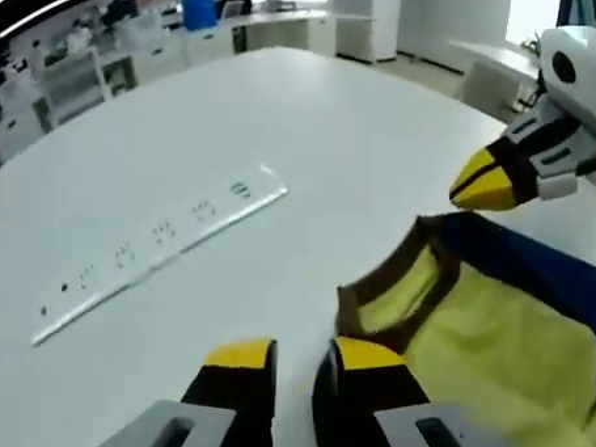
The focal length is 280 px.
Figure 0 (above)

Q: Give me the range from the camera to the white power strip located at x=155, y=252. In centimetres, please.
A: 21.3
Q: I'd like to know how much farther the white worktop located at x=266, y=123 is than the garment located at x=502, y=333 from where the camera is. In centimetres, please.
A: 22.3
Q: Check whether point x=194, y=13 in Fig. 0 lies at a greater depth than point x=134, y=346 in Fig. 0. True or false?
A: True
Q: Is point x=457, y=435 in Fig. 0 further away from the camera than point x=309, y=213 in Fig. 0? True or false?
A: False
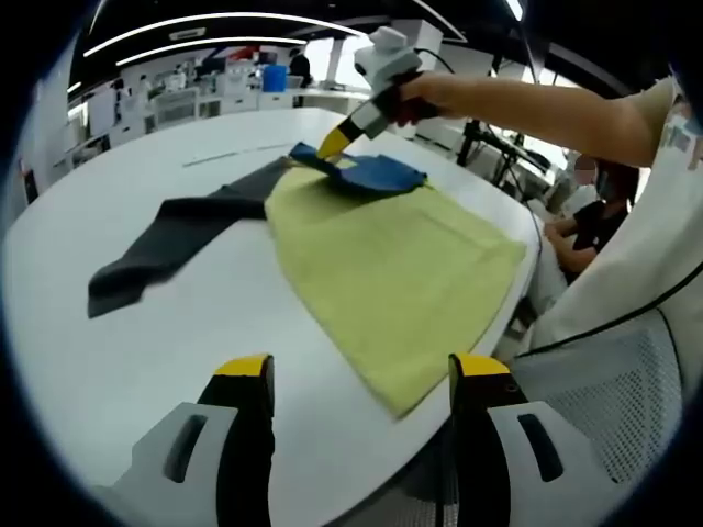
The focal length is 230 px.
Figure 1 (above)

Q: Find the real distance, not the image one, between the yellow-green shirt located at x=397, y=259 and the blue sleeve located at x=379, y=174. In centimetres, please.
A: 23.2
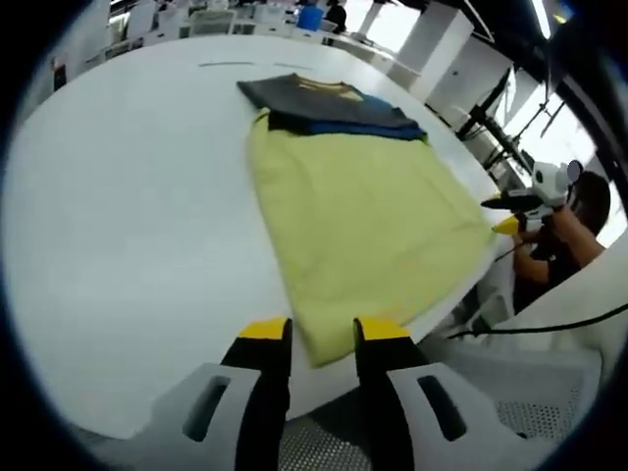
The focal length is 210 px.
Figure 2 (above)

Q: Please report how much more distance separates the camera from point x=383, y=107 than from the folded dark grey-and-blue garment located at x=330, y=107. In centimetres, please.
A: 8.9
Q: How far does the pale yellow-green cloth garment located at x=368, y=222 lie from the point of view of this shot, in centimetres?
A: 18.9
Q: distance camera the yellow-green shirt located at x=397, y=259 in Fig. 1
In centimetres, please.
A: 26.4
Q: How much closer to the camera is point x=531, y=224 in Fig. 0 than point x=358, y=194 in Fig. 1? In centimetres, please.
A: 12.7
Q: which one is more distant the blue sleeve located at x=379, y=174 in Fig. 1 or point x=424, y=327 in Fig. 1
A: blue sleeve located at x=379, y=174 in Fig. 1
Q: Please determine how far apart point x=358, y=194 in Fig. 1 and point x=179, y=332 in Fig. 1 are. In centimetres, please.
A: 30.3
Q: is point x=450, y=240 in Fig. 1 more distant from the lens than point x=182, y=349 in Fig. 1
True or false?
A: True
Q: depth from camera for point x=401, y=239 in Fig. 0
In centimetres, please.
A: 22.1
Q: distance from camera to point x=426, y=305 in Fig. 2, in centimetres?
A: 16.6
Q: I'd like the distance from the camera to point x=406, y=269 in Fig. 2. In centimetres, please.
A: 17.8
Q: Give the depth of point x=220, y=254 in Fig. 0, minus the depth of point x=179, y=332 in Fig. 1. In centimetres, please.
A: 6.8
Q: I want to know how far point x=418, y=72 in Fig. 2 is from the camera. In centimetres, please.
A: 282.5
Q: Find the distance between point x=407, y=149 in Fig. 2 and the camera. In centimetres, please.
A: 30.5
